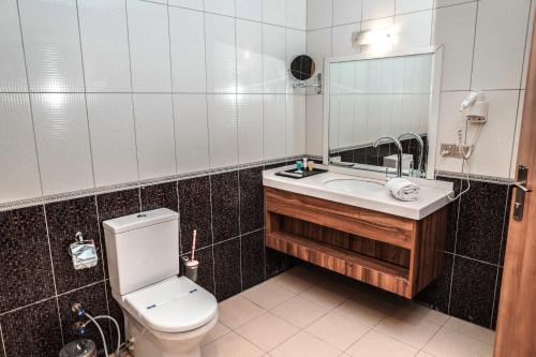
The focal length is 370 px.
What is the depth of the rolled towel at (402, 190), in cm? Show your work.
Edges: (386, 188), (420, 188)
Actual span: about 18.9 cm
Span in pixels = 420 - 386 = 34 px
Distance from the camera = focal length * actual span / span in pixels = 370 * 18.9 / 34 = 205.7 cm
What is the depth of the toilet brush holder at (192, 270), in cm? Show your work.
Edges: (195, 259), (193, 281)
Actual span: about 13.8 cm
Span in pixels = sqrt((195 - 193)^2 + (281 - 259)^2) = 22 px
Distance from the camera = focal length * actual span / span in pixels = 370 * 13.8 / 22 = 232.1 cm
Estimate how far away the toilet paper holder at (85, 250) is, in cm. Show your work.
Edges: (79, 231), (79, 270)
Actual span: about 19.4 cm
Span in pixels = 270 - 231 = 39 px
Distance from the camera = focal length * actual span / span in pixels = 370 * 19.4 / 39 = 184.1 cm
